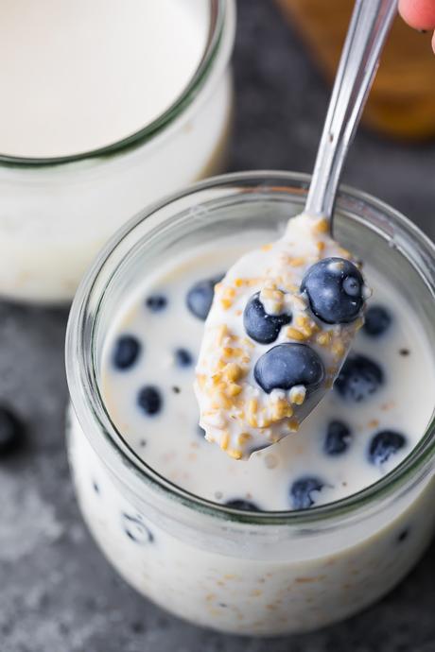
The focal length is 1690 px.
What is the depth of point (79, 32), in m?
0.440
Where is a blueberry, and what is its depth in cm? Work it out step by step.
Position in the image: (288, 368)
Opposite edges: (253, 371), (322, 365)
Apparent size = √((322 - 253)² + (371 - 365)²) = 69 px
Actual size ≈ 1.4 cm
Distance = focal length × actual size / apparent size = 1690 × 1.4 / 69 = 34.3 cm
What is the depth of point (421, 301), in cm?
38.9
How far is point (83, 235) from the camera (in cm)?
42.2
